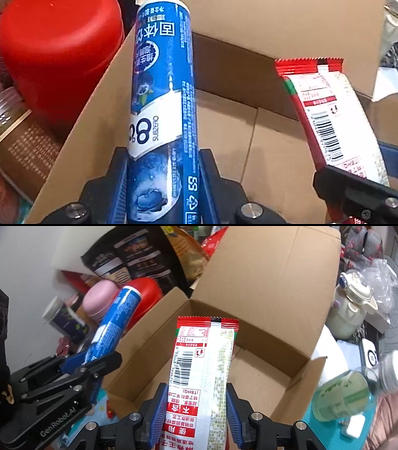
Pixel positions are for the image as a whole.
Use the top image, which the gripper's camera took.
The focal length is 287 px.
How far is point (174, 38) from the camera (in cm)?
12.3
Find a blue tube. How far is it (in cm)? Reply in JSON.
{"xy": [164, 140], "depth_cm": 10.0}
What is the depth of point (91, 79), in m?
0.198
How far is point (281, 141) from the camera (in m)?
0.300
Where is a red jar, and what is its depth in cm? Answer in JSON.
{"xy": [64, 56], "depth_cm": 17.9}
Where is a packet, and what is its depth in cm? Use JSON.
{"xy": [329, 112], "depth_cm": 14.1}
